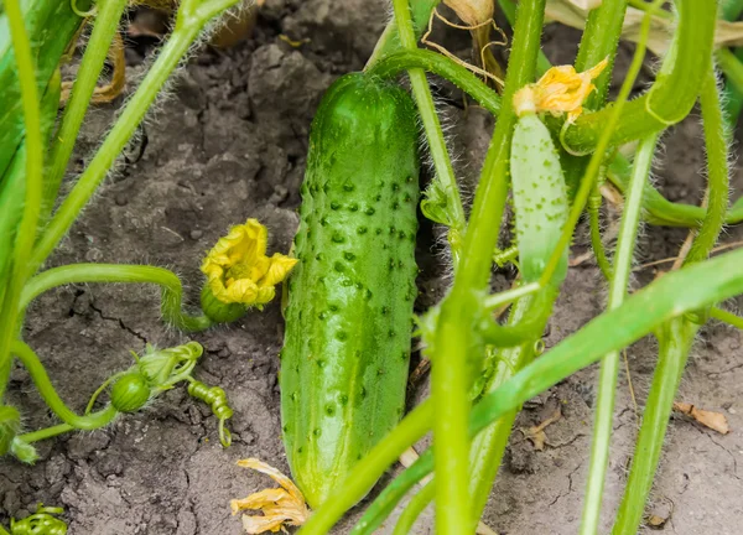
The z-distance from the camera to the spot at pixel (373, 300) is 0.376 meters.
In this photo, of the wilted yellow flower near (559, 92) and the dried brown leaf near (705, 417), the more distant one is the dried brown leaf.
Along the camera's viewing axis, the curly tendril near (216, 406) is 0.378 meters out.
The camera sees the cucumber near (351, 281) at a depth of 0.376 meters.
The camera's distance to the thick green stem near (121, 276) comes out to 0.342 meters.
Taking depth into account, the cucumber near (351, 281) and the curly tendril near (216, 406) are 0.054 meters apart.
